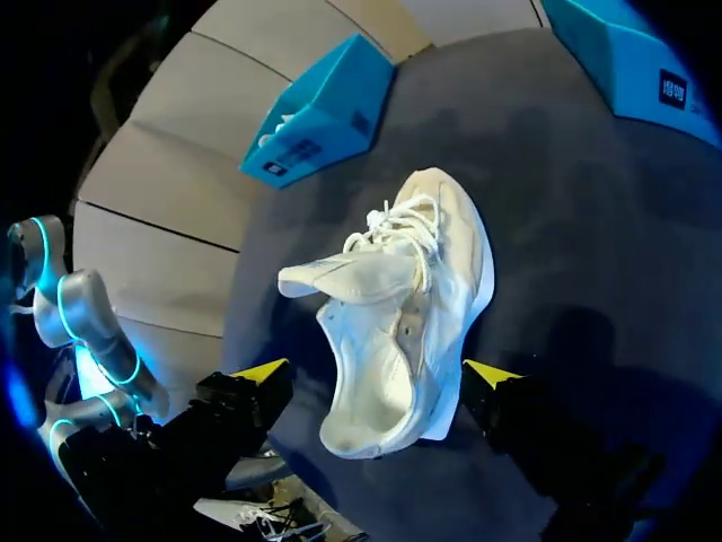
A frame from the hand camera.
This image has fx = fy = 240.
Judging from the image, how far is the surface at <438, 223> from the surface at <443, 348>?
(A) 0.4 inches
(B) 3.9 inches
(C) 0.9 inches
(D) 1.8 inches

B

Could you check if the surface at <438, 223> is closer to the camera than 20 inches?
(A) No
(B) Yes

B

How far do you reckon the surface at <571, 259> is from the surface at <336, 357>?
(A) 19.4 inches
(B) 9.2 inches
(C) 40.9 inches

B

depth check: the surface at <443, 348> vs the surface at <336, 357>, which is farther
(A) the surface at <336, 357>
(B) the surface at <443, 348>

A

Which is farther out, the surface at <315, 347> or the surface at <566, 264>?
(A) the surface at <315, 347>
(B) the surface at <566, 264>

A

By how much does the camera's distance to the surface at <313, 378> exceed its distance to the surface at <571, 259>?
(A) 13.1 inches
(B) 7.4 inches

B

